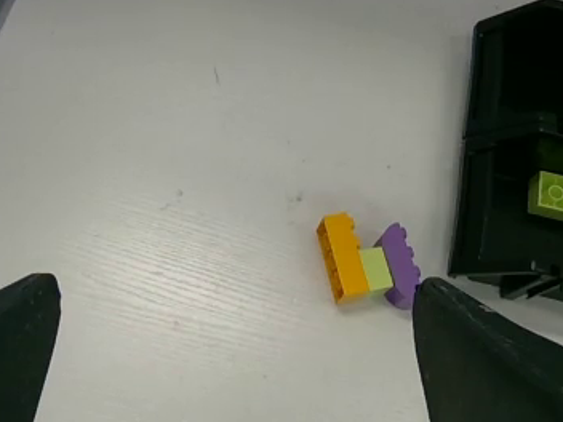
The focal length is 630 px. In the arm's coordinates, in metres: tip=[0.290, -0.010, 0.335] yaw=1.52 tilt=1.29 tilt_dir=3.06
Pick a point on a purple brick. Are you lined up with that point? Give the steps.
Purple brick: pixel (394, 243)
Spot straight below the gripper: (195, 420)
Offset right in the image ≈ 0.143 m
Offset up in the image ≈ 0.126 m
Image right, in the arm's axes = (cos(yaw), sin(yaw)) = (cos(1.52), sin(1.52)) = (0.051, 0.999)
Image up, in the arm's axes = (-sin(yaw), cos(yaw)) = (-0.999, 0.051)
Move = offset right · image right + offset up · image up = 0.143 · (0.051, 0.999) + 0.126 · (-0.999, 0.051) = (-0.119, 0.149) m
New position = tip + move = (0.290, -0.010) + (-0.119, 0.149) = (0.171, 0.139) m
Distance to move = √((-0.119)² + 0.149²) = 0.191 m
Lined up (within 0.02 m)? 0.191 ≥ 0.02, so no
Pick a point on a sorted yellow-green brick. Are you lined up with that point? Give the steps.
Sorted yellow-green brick: pixel (560, 199)
Spot straight below the gripper: (195, 420)
Offset right in the image ≈ 0.287 m
Offset up in the image ≈ 0.173 m
Image right, in the arm's axes = (cos(yaw), sin(yaw)) = (cos(1.52), sin(1.52)) = (0.051, 0.999)
Image up, in the arm's axes = (-sin(yaw), cos(yaw)) = (-0.999, 0.051)
Move = offset right · image right + offset up · image up = 0.287 · (0.051, 0.999) + 0.173 · (-0.999, 0.051) = (-0.158, 0.296) m
New position = tip + move = (0.290, -0.010) + (-0.158, 0.296) = (0.132, 0.286) m
Distance to move = √((-0.158)² + 0.296²) = 0.336 m
Lined up (within 0.02 m)? 0.336 ≥ 0.02, so no
